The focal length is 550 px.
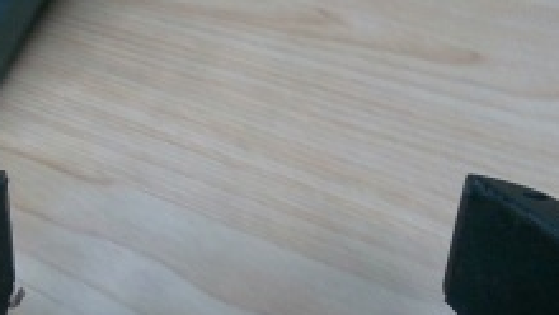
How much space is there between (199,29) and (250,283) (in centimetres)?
9.3

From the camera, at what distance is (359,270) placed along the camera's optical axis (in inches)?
5.53

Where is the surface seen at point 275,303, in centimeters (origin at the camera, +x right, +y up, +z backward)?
(-0.1, -3.5, -13.1)

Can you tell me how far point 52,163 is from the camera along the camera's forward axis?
145 mm

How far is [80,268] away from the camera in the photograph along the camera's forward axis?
128mm

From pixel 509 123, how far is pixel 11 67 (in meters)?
0.15

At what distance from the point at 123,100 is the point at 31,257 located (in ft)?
0.19

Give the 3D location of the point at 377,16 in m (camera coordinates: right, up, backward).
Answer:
(0.032, 0.049, -0.203)

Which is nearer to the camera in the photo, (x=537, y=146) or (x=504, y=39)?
(x=537, y=146)

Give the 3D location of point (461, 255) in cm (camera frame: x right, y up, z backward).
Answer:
(2.9, -1.6, -9.6)

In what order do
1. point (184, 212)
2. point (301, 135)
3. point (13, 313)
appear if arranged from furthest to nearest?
1. point (301, 135)
2. point (184, 212)
3. point (13, 313)

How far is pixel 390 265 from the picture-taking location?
5.63 inches

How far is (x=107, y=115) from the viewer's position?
158mm

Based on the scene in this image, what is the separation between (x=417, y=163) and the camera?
0.541 ft

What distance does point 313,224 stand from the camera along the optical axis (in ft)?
0.48

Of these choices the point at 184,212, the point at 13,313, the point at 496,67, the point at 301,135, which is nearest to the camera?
the point at 13,313

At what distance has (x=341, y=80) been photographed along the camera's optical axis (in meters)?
0.18

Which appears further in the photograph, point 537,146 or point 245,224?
point 537,146

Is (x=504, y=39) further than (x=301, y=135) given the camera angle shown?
Yes

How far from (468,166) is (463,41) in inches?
2.12

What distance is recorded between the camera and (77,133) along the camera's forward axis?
0.15 metres

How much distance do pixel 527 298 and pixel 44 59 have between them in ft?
0.48
